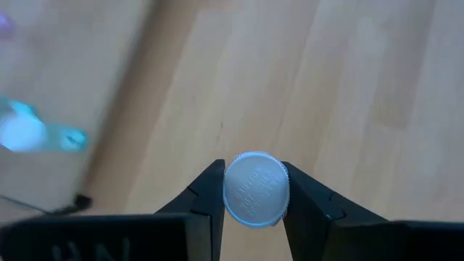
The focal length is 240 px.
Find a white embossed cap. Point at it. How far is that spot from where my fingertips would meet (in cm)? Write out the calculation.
Where the fingertips would meet: pixel (255, 173), depth ~ 11.0 cm
White embossed cap: pixel (255, 188), depth ~ 8.7 cm
Forward = object depth - fingertip depth = 8.7 - 11.0 = -2.3 cm
Right of the fingertips ~ -0.2 cm
Down from the fingertips ~ 0.2 cm
Distance = sqrt(forward**2 + right**2 + down**2) = sqrt((-2.3)**2 + (-0.2)**2 + 0.2**2) = 2.3 cm
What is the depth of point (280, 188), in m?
0.09
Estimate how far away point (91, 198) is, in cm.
25.9
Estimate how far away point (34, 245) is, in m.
0.04
